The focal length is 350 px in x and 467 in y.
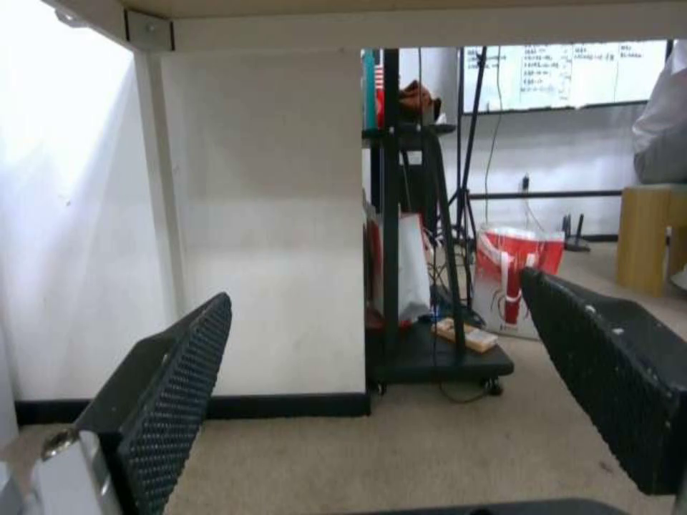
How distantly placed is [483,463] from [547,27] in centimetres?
68.1

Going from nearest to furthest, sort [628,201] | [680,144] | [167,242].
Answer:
[167,242] < [680,144] < [628,201]

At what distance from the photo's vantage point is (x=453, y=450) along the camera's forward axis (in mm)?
803

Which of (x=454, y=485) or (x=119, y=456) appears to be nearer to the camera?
(x=119, y=456)

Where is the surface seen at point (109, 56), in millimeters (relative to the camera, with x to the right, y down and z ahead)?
(-528, -356, 789)

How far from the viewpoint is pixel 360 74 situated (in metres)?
0.80

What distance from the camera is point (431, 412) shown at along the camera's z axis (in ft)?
3.05

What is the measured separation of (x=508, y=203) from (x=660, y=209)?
48.32 inches

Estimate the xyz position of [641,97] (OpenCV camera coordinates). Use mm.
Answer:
(2198, -913, 2503)

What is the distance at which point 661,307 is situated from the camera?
5.116ft

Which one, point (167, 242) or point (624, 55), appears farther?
point (624, 55)

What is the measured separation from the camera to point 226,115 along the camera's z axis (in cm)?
80.6

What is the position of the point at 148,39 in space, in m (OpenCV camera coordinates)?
(-0.359, -0.315, 0.647)

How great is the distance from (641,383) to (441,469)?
76.7cm

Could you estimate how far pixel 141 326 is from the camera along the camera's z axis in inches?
34.99

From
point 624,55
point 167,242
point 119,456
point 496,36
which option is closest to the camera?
point 119,456

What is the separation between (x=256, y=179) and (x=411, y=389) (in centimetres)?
62.5

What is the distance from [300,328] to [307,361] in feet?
0.23

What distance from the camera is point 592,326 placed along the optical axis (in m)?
0.08

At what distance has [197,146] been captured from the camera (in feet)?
2.68

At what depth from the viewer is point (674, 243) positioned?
1.69 meters

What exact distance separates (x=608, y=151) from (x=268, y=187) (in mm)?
3123

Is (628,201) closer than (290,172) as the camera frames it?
No
